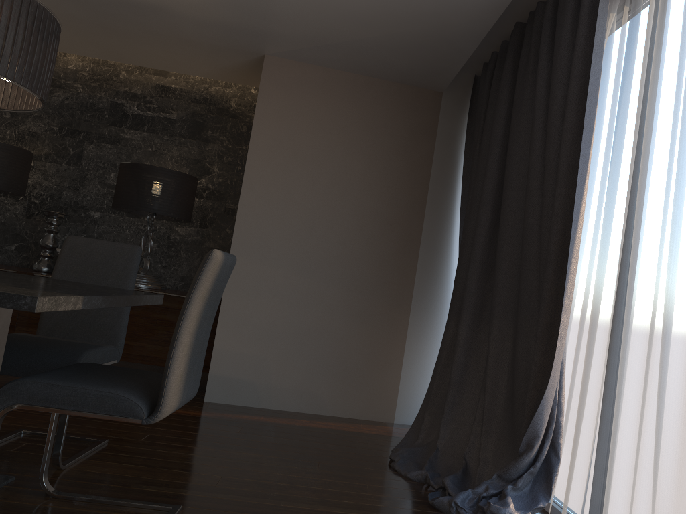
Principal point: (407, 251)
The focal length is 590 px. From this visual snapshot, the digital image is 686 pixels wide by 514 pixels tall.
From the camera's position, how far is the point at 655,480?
197 centimetres

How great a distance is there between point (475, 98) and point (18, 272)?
141 inches

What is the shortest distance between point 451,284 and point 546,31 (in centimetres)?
197

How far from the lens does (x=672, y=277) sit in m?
2.05

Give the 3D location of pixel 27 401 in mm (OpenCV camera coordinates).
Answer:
(-1146, 455, 1776)

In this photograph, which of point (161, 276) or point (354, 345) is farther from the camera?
point (161, 276)

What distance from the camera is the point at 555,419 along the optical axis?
262 centimetres

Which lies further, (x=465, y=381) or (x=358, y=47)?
(x=358, y=47)

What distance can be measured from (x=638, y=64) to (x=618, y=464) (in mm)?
1677

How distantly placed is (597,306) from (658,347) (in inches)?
16.9

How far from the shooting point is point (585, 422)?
2.50 metres

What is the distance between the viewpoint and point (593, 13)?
2678 millimetres

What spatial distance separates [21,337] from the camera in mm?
2521

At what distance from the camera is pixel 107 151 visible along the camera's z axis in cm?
505

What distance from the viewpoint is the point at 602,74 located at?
2798mm

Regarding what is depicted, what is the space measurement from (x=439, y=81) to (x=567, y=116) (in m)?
1.79

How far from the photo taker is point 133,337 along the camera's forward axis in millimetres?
4289

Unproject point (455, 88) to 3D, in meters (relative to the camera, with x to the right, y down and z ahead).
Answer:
(0.36, -1.25, 4.51)

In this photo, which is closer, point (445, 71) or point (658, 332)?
point (658, 332)

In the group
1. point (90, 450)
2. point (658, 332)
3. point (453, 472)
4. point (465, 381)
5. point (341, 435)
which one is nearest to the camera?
point (658, 332)

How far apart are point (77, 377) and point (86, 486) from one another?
647mm

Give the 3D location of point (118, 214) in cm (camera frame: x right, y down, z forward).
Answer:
(-247, -31, 502)

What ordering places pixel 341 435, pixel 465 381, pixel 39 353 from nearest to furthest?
pixel 39 353 → pixel 465 381 → pixel 341 435
